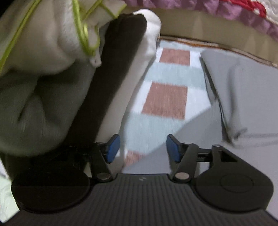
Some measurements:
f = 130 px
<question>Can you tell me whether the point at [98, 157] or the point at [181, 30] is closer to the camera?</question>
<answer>The point at [98, 157].</answer>
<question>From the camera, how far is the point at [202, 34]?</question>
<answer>Approx. 28.8 cm.</answer>
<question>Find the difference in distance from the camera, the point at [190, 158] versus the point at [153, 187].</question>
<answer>Approx. 2.4 cm.</answer>
